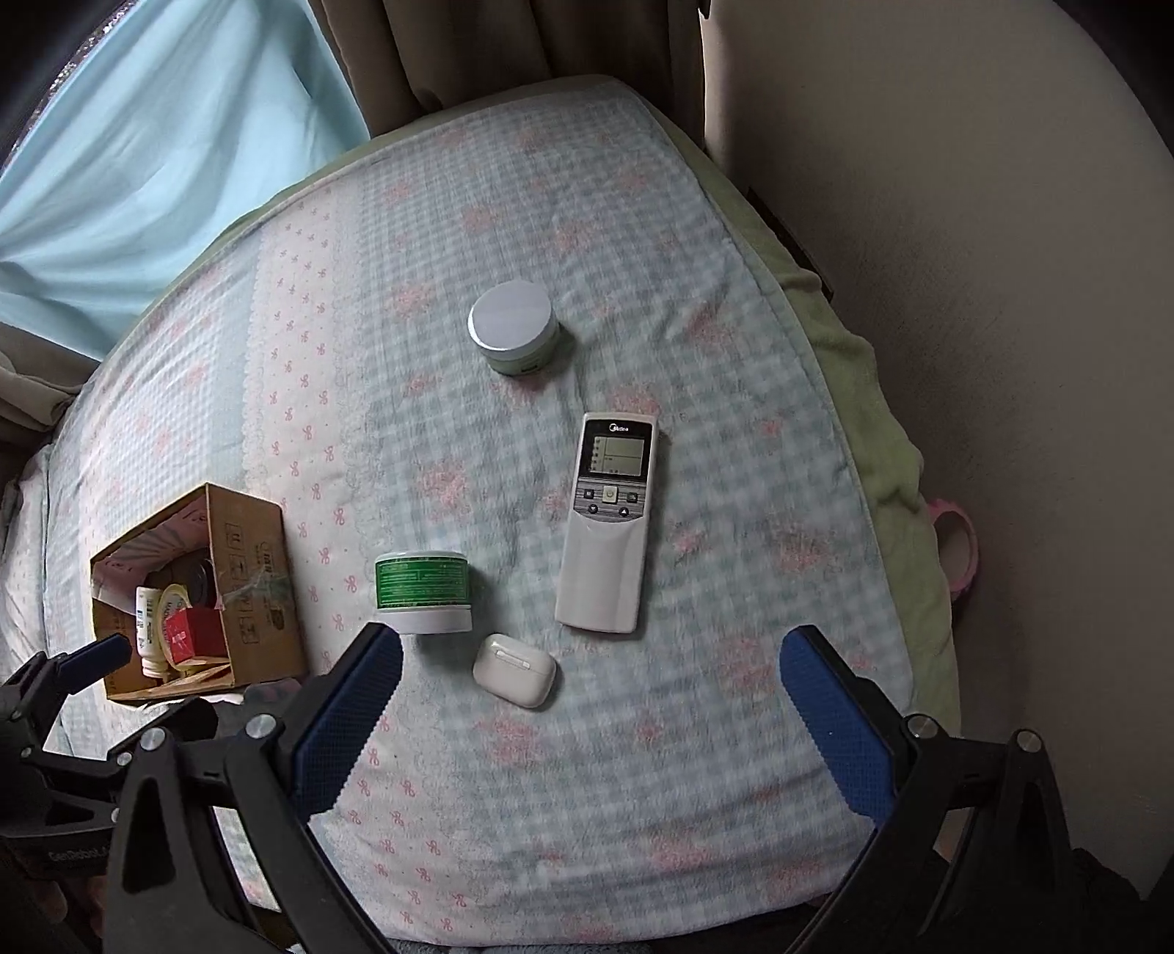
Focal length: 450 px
Operator: Where in the image can you see a round white-lidded jar?
Robot: (x=512, y=327)
Operator: Point to the cardboard box.
Robot: (x=254, y=580)
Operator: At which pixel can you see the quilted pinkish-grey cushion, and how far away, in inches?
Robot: No quilted pinkish-grey cushion in view
Operator: Does the white remote stretch wider than 1 inch? True or false?
Robot: True
